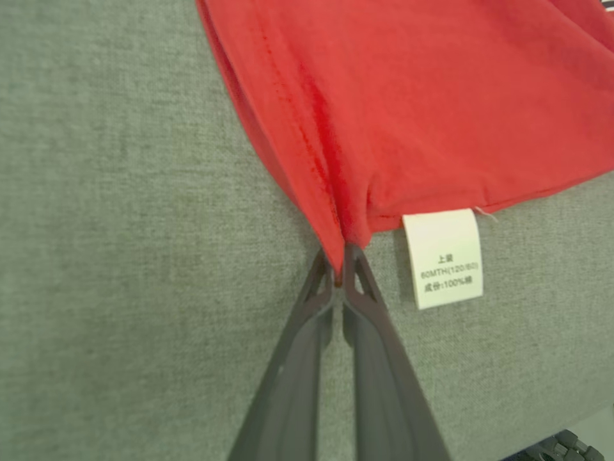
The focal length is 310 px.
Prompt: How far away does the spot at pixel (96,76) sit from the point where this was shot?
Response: 8 cm.

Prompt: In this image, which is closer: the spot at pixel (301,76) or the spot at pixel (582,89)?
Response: The spot at pixel (301,76).

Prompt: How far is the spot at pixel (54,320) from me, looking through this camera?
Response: 8 cm.

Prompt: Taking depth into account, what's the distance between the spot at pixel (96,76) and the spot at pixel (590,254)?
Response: 20 cm.

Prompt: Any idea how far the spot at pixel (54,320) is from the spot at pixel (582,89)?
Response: 22 cm.

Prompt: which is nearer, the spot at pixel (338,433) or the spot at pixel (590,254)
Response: The spot at pixel (338,433).

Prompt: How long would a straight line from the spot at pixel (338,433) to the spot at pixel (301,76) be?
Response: 11 cm.

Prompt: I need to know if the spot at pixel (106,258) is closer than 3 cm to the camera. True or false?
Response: False.

